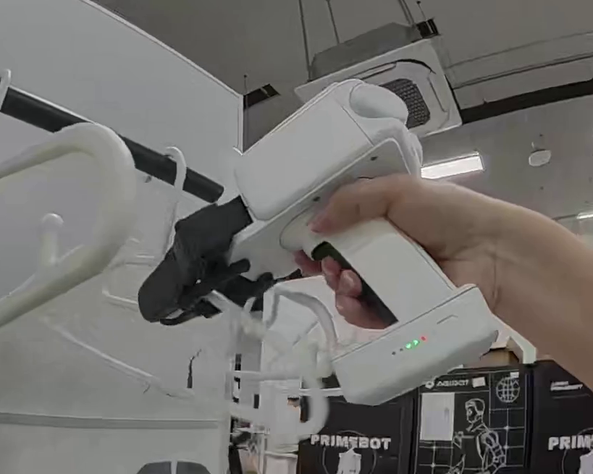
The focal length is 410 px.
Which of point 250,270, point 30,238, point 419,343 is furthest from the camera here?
point 30,238

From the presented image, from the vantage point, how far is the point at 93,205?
0.604 m

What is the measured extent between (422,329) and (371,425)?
238.9cm

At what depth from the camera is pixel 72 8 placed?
2.104 feet

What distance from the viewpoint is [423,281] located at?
208mm

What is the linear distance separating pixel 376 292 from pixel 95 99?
0.644 m

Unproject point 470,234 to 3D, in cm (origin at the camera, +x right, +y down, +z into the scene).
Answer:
(9.9, -0.4, 22.4)

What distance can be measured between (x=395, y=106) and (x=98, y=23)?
71.6cm

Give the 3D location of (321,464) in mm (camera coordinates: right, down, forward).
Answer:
(230, 1406, 2358)

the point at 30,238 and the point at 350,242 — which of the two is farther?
the point at 30,238

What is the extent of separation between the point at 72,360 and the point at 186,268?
0.382 meters

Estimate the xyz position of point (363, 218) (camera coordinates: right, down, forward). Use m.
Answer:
(0.039, -0.011, 0.237)

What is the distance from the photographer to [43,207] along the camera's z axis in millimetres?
530

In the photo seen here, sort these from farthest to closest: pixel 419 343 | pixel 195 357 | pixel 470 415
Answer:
pixel 470 415
pixel 195 357
pixel 419 343

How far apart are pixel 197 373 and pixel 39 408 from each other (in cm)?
29.8

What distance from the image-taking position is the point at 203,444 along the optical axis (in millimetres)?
676

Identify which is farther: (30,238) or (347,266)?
(30,238)

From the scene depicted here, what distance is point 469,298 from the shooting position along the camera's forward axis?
0.637 ft

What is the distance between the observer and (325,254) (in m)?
0.252

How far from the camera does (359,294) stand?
0.750ft

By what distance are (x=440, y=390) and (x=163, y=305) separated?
2.409 metres

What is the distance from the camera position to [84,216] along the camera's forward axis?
58.6 centimetres
